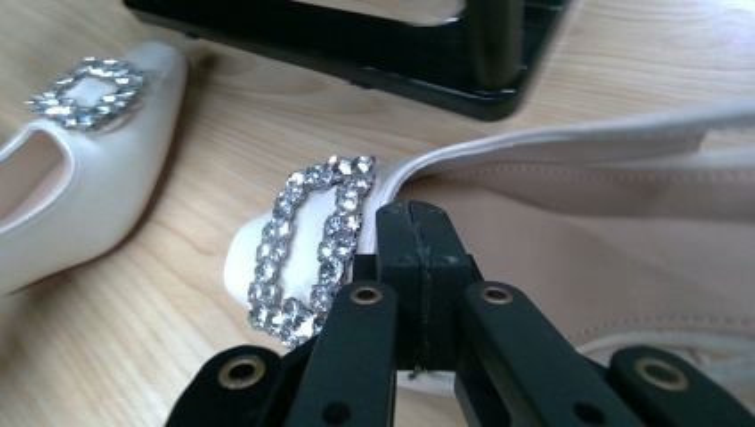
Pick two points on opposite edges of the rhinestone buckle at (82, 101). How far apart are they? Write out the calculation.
Physical size ≈ 4.0 cm
Endpoints: (54, 122), (130, 67)
Size in the image = √((130 − 54)² + (122 − 67)²) = 94 px
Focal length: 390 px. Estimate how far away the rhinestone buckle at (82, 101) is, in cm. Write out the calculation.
Depth = focal length × physical size ÷ size in the image = 390 × 4.0 ÷ 94 = 16.6 cm
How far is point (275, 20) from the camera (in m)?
0.196
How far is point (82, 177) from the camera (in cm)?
16.1
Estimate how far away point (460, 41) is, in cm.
15.4
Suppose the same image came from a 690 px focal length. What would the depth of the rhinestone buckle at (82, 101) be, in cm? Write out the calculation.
Depth = focal length × physical size ÷ size in the image = 690 × 4.0 ÷ 94 = 29.4 cm
